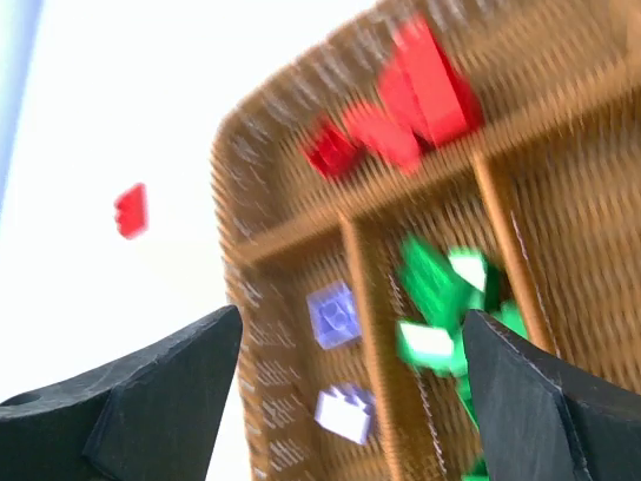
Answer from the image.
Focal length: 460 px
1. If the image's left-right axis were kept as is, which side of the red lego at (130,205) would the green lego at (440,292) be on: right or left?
right
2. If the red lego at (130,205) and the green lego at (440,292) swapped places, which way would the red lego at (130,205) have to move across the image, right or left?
right
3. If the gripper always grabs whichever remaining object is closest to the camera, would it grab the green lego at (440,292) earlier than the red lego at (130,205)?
yes
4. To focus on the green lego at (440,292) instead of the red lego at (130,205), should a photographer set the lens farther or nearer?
nearer
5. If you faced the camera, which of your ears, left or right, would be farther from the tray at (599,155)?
right
